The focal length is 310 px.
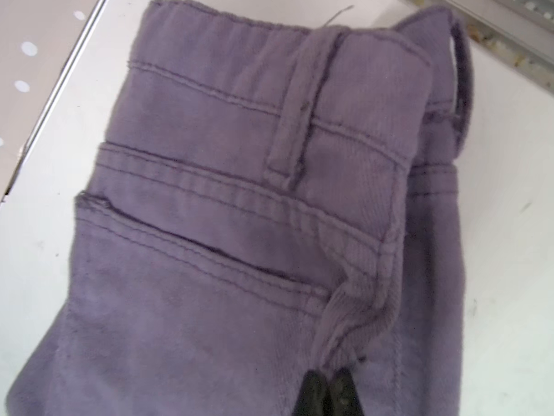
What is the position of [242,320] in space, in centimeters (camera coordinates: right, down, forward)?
(-1.3, 4.3, 12.8)

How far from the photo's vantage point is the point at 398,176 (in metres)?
0.098

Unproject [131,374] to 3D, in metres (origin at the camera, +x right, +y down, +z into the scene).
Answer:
(-0.064, 0.070, 0.149)

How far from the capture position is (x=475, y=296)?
0.360 feet

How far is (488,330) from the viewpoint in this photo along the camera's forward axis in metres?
0.107

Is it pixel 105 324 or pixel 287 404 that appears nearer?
pixel 287 404

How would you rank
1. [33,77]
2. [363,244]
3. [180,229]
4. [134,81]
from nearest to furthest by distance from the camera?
[363,244]
[180,229]
[134,81]
[33,77]

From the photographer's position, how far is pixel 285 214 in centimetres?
12.0

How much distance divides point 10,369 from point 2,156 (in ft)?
0.530

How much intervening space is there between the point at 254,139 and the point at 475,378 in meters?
0.124

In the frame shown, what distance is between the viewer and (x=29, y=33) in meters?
0.262

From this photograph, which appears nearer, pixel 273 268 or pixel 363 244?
pixel 363 244

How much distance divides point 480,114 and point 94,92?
0.242m

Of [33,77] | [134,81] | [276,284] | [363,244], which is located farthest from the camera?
[33,77]

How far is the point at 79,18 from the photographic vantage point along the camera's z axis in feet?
0.891

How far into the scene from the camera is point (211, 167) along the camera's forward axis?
13.6 cm

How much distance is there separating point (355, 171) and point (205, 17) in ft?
0.340

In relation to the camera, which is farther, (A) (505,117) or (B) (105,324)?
(B) (105,324)

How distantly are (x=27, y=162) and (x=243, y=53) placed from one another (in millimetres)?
221

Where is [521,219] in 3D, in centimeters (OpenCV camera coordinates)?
(9.3, 0.4, 10.4)

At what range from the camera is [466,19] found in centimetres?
13.8

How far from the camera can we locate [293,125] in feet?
0.388

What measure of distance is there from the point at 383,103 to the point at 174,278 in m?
0.110
